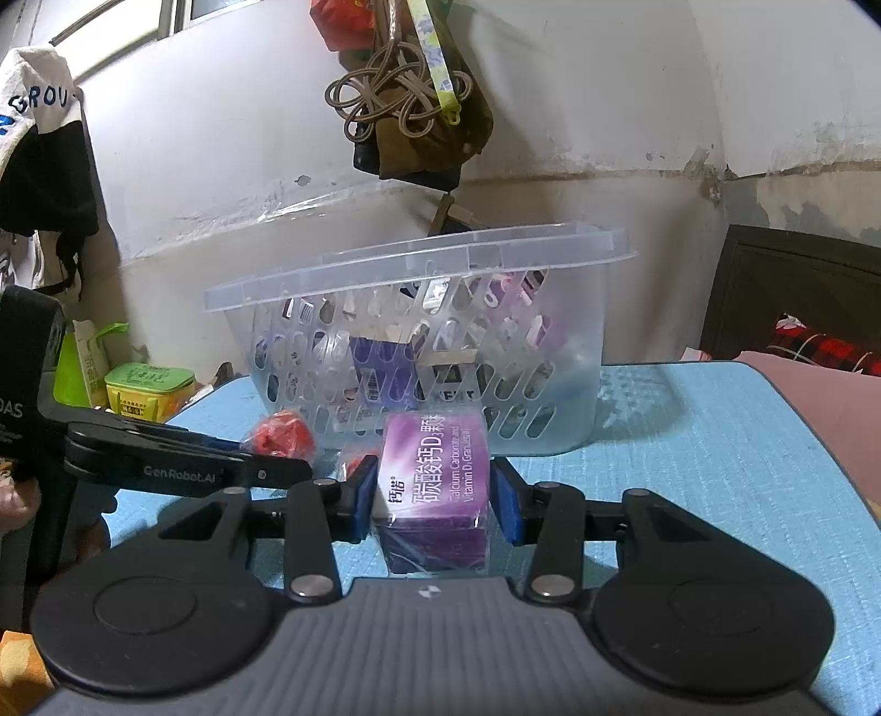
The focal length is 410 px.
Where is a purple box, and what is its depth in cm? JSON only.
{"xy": [433, 491], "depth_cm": 12.0}
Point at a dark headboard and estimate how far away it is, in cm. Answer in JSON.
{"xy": [772, 287], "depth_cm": 74.2}
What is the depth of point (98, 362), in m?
0.907
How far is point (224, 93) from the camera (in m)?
0.803
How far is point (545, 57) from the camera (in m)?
0.811
